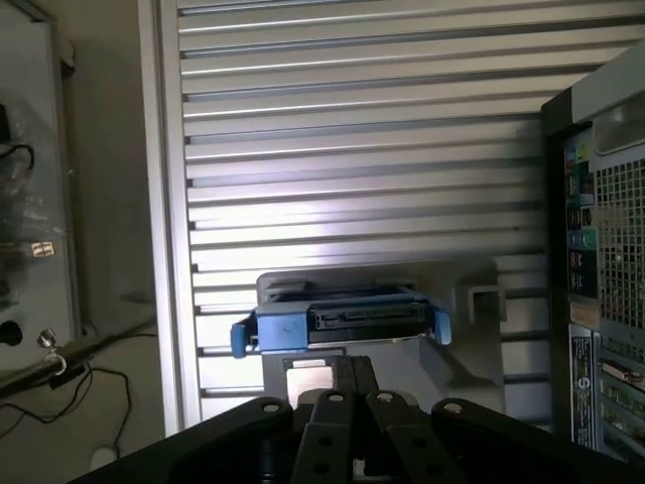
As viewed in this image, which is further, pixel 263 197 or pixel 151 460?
pixel 263 197

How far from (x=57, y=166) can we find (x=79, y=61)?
0.385 m

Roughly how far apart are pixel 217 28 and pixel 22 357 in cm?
114.6

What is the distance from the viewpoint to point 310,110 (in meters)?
0.364

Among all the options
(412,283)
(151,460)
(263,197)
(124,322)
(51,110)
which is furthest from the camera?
(124,322)

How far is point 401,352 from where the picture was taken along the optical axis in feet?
1.177

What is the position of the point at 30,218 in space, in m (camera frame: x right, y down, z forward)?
(-0.805, -0.078, 1.085)

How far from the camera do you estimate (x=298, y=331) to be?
0.206 m

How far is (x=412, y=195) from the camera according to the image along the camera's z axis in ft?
1.180

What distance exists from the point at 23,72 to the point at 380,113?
1.219 meters

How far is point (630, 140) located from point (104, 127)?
134.1 cm

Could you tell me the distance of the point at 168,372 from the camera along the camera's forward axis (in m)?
0.373

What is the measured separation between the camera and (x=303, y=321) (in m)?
0.206

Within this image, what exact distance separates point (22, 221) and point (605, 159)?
1.303 meters

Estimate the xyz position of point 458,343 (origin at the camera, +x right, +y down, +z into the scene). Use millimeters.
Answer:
(123, 88, 358)

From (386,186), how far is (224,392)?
0.805 feet

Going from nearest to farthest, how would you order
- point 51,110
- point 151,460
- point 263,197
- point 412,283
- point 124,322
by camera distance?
point 151,460, point 412,283, point 263,197, point 51,110, point 124,322

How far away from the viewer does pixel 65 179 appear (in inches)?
43.86

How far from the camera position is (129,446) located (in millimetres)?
1249

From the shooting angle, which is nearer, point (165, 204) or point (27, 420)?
point (165, 204)

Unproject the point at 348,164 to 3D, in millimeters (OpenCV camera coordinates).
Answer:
(24, -74, 362)

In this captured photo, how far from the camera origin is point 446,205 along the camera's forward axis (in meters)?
0.358
